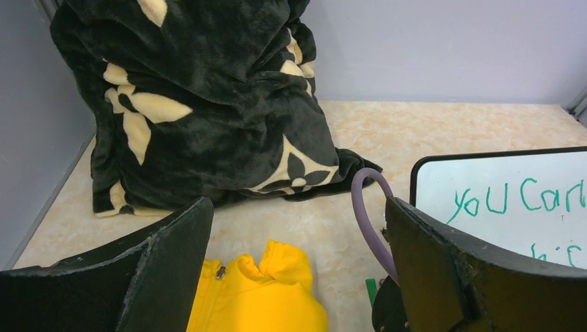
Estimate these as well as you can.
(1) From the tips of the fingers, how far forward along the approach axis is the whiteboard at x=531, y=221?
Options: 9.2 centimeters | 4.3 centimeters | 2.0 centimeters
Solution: 9.2 centimeters
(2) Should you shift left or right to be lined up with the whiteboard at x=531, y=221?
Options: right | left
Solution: right
